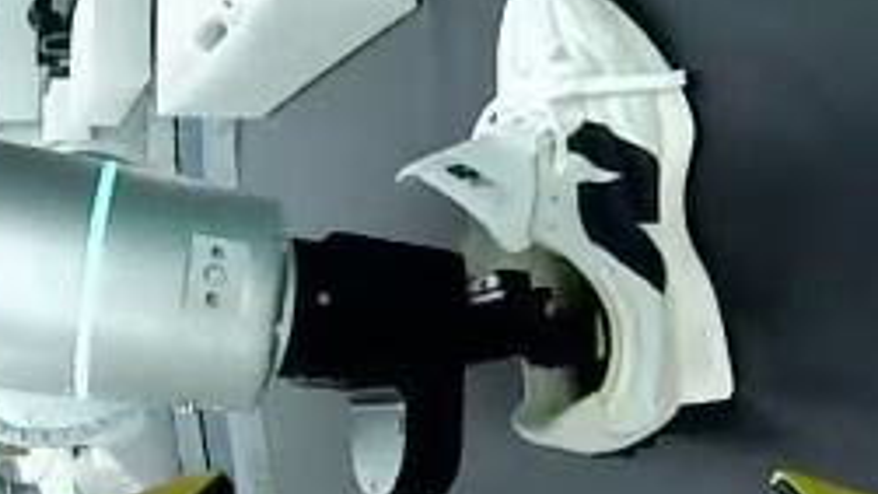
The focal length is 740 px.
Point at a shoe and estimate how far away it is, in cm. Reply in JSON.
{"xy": [571, 169], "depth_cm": 39.1}
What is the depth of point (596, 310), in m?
0.385
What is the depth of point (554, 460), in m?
0.521
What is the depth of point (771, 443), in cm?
38.2
